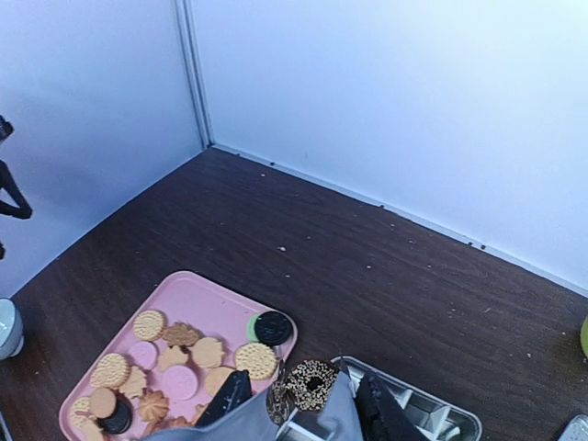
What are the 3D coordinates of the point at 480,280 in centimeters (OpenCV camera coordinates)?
(28.5, 9.8, 42.8)

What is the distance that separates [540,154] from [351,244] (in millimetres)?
334

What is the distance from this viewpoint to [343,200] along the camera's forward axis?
582 mm

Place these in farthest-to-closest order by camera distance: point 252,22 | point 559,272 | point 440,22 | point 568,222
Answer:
point 252,22
point 559,272
point 568,222
point 440,22

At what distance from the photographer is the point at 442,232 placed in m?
0.51

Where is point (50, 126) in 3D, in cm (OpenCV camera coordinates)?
(-47.2, -17.4, 44.3)

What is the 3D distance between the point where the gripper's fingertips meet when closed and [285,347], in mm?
287

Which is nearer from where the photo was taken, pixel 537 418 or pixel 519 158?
pixel 537 418

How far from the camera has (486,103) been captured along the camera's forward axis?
0.37 m

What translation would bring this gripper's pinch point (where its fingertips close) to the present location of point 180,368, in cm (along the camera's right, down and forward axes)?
(-14.3, 12.5, 23.3)

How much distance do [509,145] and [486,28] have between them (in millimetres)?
173

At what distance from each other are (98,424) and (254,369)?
210mm

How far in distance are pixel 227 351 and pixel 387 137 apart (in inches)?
16.36

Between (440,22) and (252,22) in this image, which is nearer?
(440,22)

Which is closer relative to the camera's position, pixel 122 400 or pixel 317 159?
pixel 122 400

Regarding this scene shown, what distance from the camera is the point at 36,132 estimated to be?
1.387 feet

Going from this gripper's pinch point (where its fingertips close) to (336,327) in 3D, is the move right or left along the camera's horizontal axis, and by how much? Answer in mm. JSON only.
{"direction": "right", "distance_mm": 48}

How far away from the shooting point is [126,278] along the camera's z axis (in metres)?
0.46

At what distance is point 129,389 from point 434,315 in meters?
0.41

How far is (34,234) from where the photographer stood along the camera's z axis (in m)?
0.48

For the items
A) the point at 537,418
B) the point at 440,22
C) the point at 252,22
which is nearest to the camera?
the point at 537,418

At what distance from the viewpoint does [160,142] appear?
68.8 centimetres

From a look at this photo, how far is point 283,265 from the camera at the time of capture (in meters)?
0.47

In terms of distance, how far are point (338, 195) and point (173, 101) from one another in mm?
449

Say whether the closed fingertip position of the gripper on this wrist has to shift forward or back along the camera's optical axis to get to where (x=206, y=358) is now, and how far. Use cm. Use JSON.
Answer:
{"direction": "forward", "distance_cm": 25.0}

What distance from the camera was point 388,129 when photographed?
19.55 inches

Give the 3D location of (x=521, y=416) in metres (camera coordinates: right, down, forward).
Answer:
(0.277, 0.247, 0.263)
